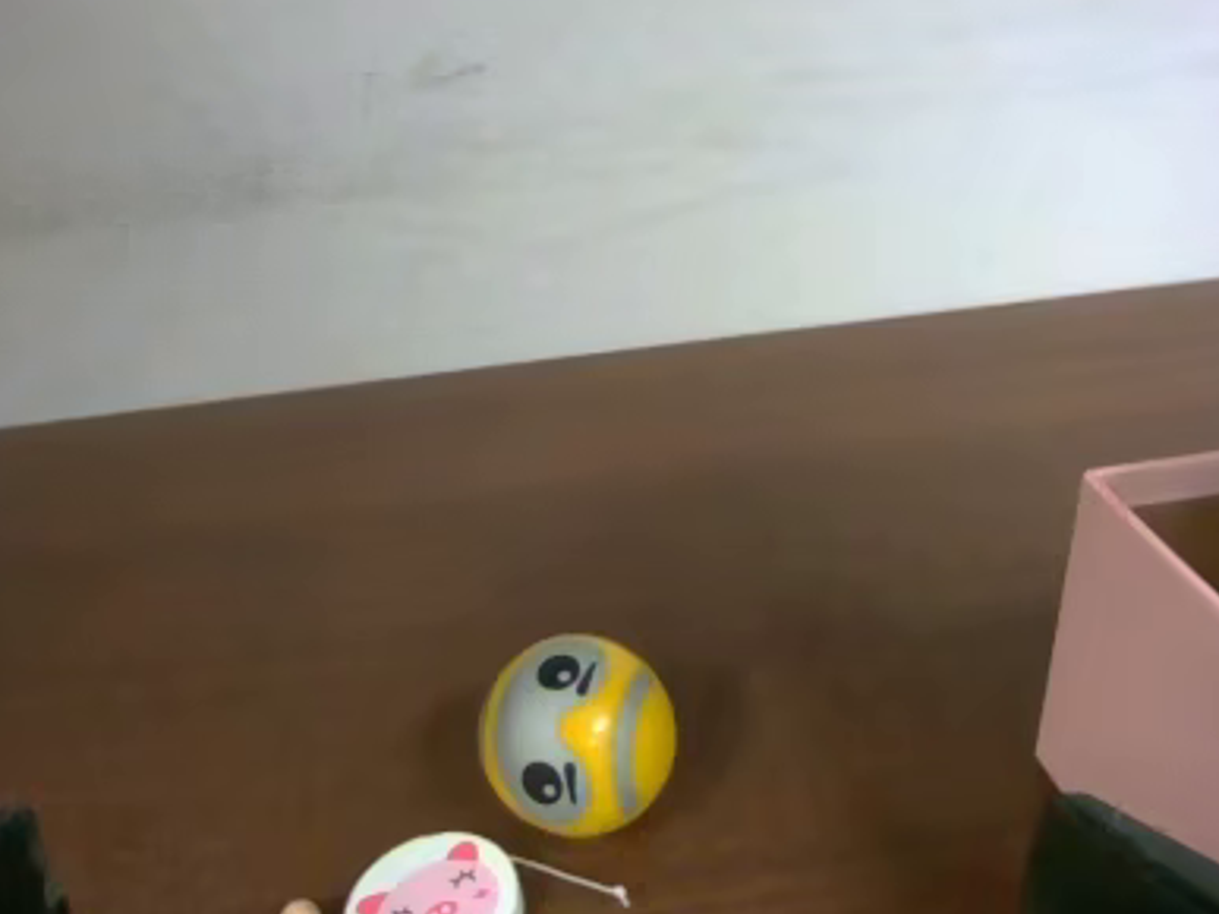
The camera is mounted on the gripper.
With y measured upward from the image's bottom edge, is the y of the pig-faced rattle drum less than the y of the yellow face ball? Yes.
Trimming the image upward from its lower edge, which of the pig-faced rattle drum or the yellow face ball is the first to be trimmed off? The pig-faced rattle drum.
